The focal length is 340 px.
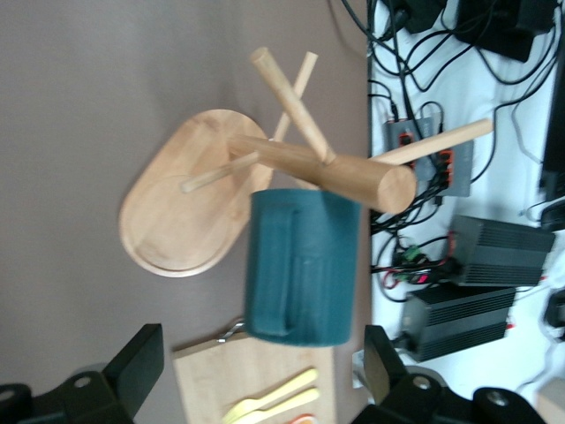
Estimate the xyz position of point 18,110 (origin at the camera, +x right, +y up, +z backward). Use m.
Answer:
(-0.257, 0.101, -0.328)

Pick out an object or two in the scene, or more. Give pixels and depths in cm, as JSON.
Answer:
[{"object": "cup", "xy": [305, 266], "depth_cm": 20.6}]

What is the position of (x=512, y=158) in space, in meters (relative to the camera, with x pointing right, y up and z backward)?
(0.435, 0.110, -0.649)

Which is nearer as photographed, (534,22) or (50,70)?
(50,70)

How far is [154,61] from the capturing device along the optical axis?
14.31 inches

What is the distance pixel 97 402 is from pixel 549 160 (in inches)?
33.55

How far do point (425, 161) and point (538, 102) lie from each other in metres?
0.33

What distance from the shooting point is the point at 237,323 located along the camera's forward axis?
19.20 inches

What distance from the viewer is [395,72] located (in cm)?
49.6

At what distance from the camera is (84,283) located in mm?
393

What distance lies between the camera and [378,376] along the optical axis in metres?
0.13

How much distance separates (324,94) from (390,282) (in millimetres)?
343

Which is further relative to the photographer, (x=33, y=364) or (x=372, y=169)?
(x=33, y=364)

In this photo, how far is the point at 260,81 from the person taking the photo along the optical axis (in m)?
0.41

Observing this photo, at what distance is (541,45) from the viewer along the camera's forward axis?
1.960ft

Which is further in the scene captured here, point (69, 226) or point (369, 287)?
point (369, 287)

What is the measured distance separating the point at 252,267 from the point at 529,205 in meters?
0.73

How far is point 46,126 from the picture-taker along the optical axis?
1.114 feet
